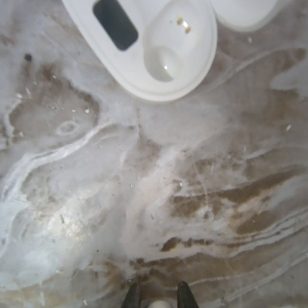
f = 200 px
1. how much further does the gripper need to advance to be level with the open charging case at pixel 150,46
17 mm
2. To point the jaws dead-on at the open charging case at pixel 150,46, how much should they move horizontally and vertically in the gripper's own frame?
2 mm to the left and 94 mm up
